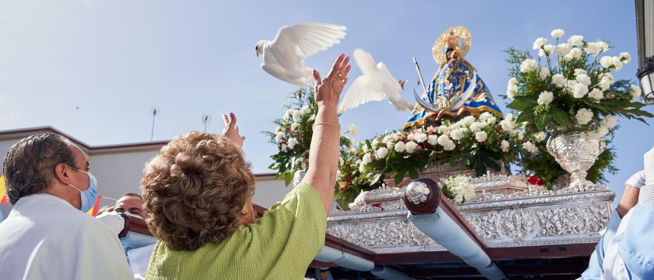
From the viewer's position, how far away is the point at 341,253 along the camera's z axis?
8.33 feet

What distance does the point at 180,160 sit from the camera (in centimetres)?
112

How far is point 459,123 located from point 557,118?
3.34 feet

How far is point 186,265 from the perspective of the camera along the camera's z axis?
1.12 meters

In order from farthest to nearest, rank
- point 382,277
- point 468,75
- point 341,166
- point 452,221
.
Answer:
point 468,75 → point 341,166 → point 382,277 → point 452,221

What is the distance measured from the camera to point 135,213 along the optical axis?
109 inches

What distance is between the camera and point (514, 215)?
2771 millimetres

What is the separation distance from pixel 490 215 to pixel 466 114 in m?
2.11

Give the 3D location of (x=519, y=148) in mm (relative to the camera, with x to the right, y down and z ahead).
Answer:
(1449, 67, 3805)

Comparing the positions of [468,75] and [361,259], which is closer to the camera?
[361,259]

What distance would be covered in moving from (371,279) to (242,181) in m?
2.74

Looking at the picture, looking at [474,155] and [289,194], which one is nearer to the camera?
[289,194]

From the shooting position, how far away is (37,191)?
161 cm

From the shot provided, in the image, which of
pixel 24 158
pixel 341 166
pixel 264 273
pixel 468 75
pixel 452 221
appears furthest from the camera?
pixel 468 75

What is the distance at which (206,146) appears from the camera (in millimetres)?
1130

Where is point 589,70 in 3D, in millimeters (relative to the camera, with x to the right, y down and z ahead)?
(1755, -466, 3379)

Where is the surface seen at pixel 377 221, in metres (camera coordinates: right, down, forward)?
(0.31, 0.50, 3.09)

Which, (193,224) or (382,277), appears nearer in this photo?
(193,224)

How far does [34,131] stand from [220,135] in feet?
25.3

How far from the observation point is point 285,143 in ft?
14.2

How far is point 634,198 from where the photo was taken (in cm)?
181

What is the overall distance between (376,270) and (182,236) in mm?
2186

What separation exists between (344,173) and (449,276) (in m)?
1.29
